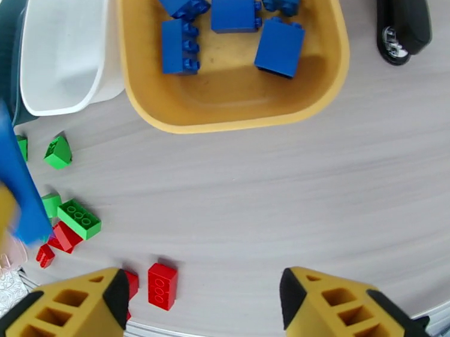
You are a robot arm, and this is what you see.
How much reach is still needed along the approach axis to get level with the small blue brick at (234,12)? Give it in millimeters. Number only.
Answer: 160
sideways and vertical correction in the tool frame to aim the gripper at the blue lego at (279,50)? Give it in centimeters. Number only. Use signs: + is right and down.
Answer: (+5.0, -7.7)
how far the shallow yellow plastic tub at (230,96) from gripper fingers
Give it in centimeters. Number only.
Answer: 16.6
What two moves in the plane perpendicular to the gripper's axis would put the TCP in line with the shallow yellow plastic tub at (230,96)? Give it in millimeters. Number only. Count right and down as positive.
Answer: (+18, -33)
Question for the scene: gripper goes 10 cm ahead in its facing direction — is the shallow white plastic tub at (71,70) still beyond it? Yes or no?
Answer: yes
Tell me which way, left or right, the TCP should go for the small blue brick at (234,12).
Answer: right
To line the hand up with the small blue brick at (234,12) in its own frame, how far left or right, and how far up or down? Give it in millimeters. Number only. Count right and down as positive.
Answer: (+20, -107)
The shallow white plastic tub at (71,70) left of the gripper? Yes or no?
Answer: yes
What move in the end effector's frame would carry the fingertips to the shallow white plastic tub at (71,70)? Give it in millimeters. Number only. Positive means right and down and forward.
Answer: (-181, -57, +242)
